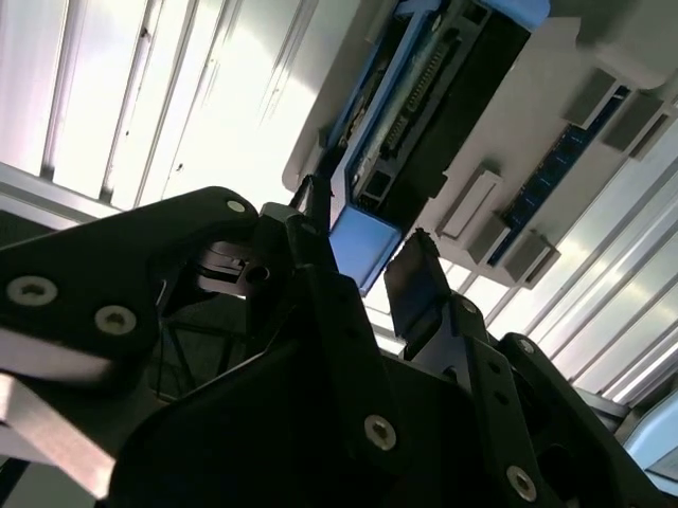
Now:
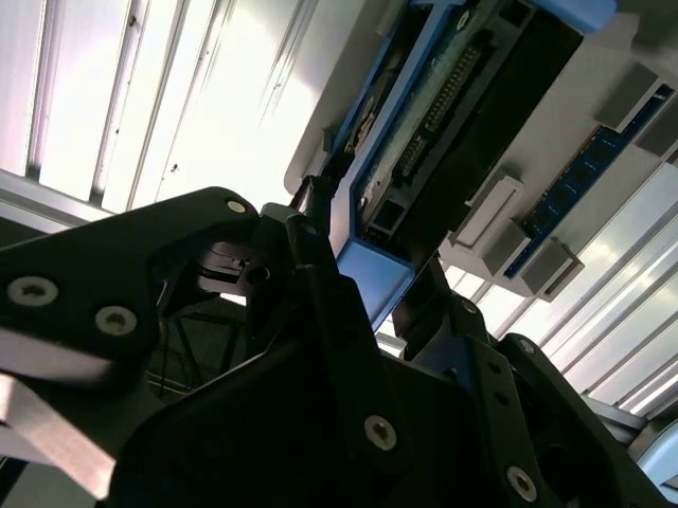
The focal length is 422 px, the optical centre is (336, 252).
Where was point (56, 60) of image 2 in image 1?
[73, 68]
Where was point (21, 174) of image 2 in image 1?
[36, 173]
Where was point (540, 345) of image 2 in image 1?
[525, 335]
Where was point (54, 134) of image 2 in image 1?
[68, 136]
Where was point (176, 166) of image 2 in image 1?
[181, 166]
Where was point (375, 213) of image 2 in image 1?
[366, 182]
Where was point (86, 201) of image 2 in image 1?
[96, 199]
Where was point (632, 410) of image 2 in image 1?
[615, 398]
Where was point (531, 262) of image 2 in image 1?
[512, 252]
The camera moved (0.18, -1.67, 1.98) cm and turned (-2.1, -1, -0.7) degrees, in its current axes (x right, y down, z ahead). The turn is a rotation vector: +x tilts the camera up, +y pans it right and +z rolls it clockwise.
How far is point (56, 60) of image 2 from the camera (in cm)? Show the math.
In image 1: (73, 68)
Lens distortion: small
Without the rotation = (73, 68) rotated by (2.1, 1, 0.7) degrees = (81, 48)
Disparity in x = 81 - 56 = 25 px
Pixels from centre = 81 - 336 = -255 px
Depth = (focal length · move right - pixels from centre · move ahead) / disparity = (422 · 0.18 - (-255) · 1.98) / 25 = (75.96 - (-504.9)) / 25 = 580.86 / 25 = 23.2 cm
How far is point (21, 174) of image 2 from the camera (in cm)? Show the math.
In image 1: (36, 173)
Lens distortion: small
Without the rotation = (36, 173) rotated by (2.1, 1, 0.7) degrees = (46, 154)
Disparity in x = 46 - 21 = 25 px
Pixels from centre = 46 - 336 = -290 px
Depth = (focal length · move right - pixels from centre · move ahead) / disparity = (422 · 0.18 - (-290) · 1.98) / 25 = (75.96 - (-574.2)) / 25 = 650.16 / 25 = 26.0 cm
